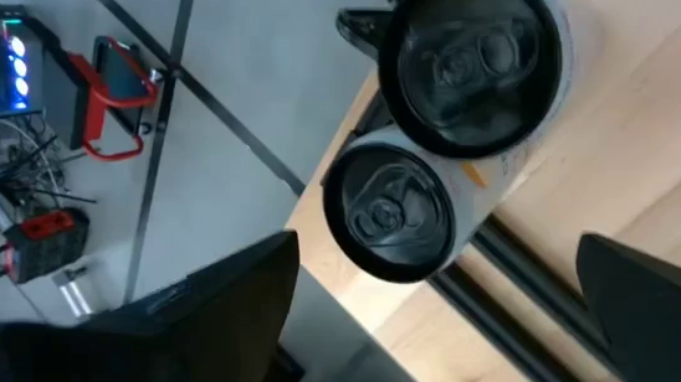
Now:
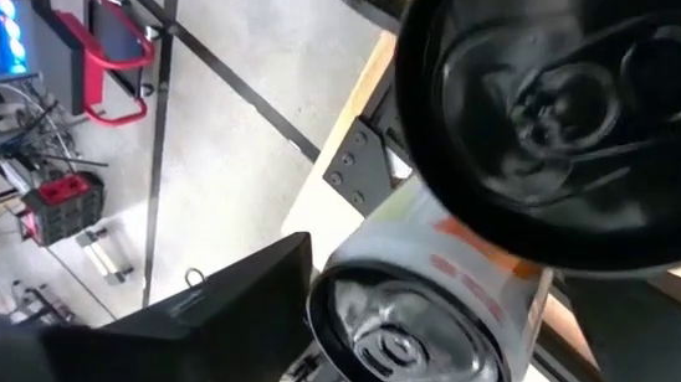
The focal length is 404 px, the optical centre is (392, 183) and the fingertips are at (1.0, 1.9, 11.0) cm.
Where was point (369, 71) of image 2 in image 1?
[356, 104]
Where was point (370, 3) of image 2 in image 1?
[366, 40]
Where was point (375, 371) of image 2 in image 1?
[362, 238]
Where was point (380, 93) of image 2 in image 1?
[369, 111]
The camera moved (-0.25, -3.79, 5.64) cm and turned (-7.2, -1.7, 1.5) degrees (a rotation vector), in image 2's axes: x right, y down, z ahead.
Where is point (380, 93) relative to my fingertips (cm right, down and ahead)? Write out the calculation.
Same point in image 1: (369, 111)
Lens distortion: small
Without the rotation = (369, 111) rotated by (7.2, 1.7, -1.5) degrees = (378, 58)
Parallax in y = 58 − 93 = -35 px
Pixels from centre = 58 − 183 = -125 px
Depth = (focal length × move down − pixels from centre × move ahead) / parallax = (404 × (-3.79) − (-125) × 5.64) / (-35) = (-1531.16 − (-705)) / (-35) = -826.16 / (-35) = 23.6 cm
Right of the camera = (x − centre x) × depth / focal length = (380 − 392) × 23.6 / 404 = -0.7 cm
Down from the camera = (y − centre y) × depth / focal length = (93 − 183) × 23.6 / 404 = -5.3 cm
From the fingertips = (right, down, depth) − fingertips = (-0.7, -5.3, 23.6) − (1.0, 1.9, 11.0) = (-1.7, -7.2, 12.6) cm
Between the fingers? no
